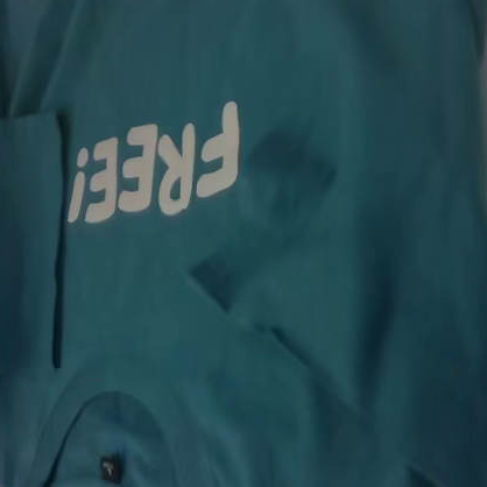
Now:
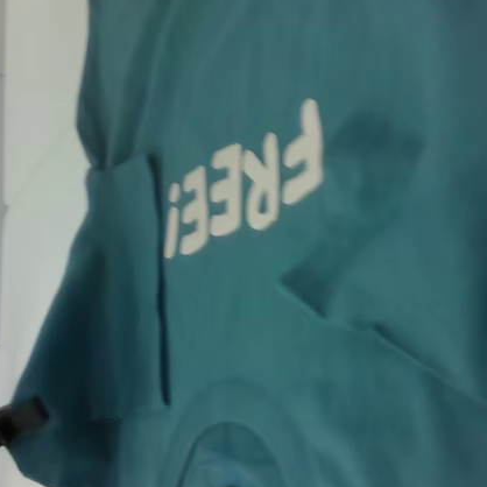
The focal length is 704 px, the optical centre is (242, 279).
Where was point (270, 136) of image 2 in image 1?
[190, 127]
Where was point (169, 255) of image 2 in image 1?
[71, 220]
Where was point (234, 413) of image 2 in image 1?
[126, 385]
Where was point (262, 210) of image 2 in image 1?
[174, 197]
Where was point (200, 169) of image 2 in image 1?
[114, 141]
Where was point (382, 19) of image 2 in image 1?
[311, 43]
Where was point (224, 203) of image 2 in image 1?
[135, 180]
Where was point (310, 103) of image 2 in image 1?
[233, 105]
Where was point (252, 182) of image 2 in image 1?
[166, 167]
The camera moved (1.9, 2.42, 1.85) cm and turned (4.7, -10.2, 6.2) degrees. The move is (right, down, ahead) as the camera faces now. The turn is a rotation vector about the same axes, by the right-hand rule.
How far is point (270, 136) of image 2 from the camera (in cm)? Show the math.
Match in image 1: (190, 127)
Lens distortion: small
Without the rotation = (190, 127) rotated by (-4.7, 10.2, -6.2) degrees = (303, 186)
Disparity in y = 186 − 136 = 50 px
Pixels from centre = 186 − 279 = -93 px
Depth = (focal length × move down − pixels from centre × move ahead) ÷ disparity = (704 × 2.42 − (-93) × 1.85) ÷ 50 = (1703.68 − (-172.05)) ÷ 50 = 1875.73 ÷ 50 = 37.5 cm
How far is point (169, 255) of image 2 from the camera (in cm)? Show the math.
Match in image 1: (71, 220)
Lens distortion: small
Without the rotation = (71, 220) rotated by (-4.7, 10.2, -6.2) degrees = (198, 290)
Disparity in y = 290 − 255 = 35 px
Pixels from centre = 290 − 279 = 11 px
Depth = (focal length × move down − pixels from centre × move ahead) ÷ disparity = (704 × 2.42 − 11 × 1.85) ÷ 35 = (1703.68 − 20.35) ÷ 35 = 1683.33 ÷ 35 = 48.1 cm
